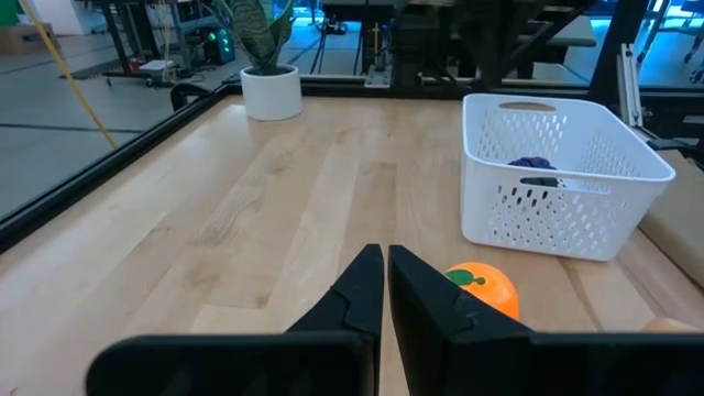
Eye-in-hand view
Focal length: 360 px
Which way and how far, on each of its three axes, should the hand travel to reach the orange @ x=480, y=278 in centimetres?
Right 7.0 centimeters / down 7.0 centimeters / forward 10.2 centimeters
